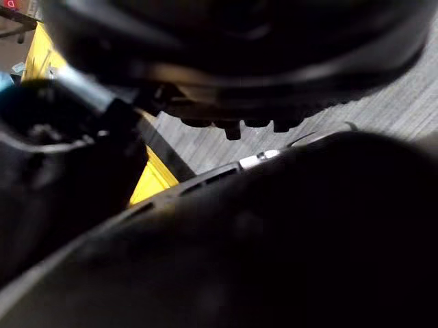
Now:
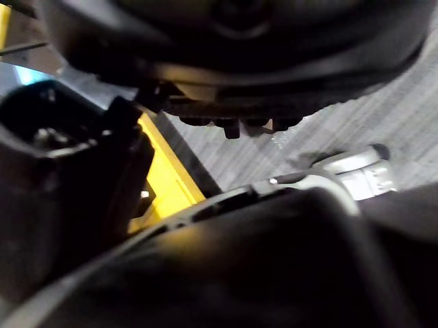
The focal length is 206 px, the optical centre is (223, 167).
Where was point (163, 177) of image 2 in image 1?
hidden
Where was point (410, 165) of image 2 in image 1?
hidden
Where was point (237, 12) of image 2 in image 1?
on the gripper
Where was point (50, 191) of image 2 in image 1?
on the gripper
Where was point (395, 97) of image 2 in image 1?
hidden
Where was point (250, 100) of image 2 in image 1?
on the gripper
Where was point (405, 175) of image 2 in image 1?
hidden
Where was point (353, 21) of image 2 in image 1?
on the gripper
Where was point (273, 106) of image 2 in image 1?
on the gripper
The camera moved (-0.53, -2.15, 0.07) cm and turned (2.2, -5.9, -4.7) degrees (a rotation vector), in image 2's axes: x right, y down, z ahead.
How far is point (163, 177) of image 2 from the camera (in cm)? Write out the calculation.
Same point in image 1: hidden, so can't triangulate
Estimated depth ~ 71.3 cm
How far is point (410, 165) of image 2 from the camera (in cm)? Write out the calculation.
Same point in image 1: hidden, so can't triangulate
Estimated depth ~ 52.9 cm
